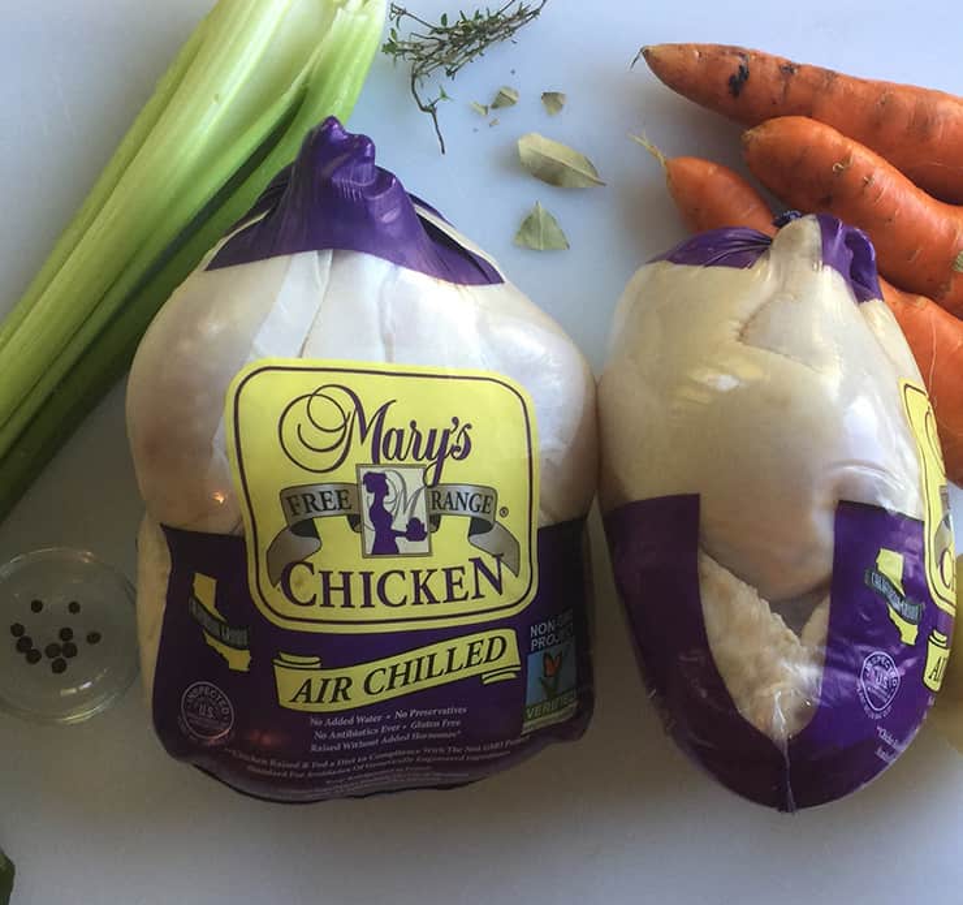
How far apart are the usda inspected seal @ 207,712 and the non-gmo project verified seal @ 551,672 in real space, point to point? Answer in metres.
0.136 metres

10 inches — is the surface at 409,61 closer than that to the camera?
No

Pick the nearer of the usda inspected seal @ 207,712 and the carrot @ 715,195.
The usda inspected seal

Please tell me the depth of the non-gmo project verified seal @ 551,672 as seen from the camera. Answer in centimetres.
61.4 centimetres

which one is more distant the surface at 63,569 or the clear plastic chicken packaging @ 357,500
The surface at 63,569

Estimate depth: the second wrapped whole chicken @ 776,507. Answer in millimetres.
574 millimetres

